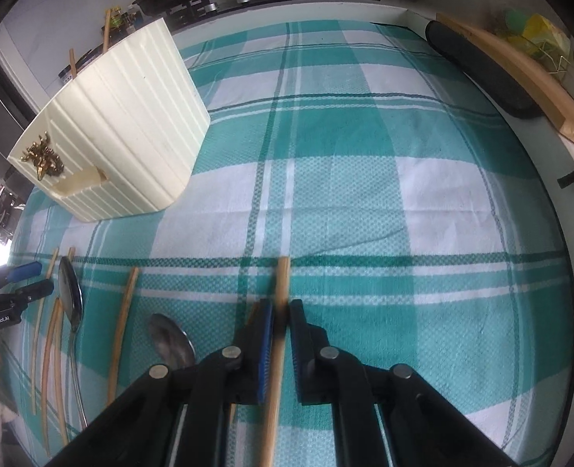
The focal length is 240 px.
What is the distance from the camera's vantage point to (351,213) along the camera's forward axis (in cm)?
14.4

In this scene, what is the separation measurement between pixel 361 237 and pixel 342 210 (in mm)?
21

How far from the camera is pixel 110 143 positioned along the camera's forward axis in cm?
10.6

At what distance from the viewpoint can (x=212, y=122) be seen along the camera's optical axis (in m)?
0.214

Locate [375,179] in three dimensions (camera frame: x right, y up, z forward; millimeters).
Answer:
(61, 37, 152)

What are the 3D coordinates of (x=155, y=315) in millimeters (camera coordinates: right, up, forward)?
(-72, -44, 109)

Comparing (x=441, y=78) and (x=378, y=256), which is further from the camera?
(x=441, y=78)

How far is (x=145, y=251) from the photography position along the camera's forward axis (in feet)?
0.518

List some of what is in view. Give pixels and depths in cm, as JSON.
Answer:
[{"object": "chopstick", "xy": [278, 346], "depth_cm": 11.2}]

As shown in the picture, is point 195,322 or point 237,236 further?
point 237,236

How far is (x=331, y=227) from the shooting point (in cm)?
14.2

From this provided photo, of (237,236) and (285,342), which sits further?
(237,236)

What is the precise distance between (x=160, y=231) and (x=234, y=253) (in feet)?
0.226

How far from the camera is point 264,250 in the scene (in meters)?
0.142

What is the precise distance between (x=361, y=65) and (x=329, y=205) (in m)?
0.221

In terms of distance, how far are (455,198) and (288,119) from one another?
0.497ft

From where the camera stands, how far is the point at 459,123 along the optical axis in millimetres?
168

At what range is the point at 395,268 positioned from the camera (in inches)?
4.89
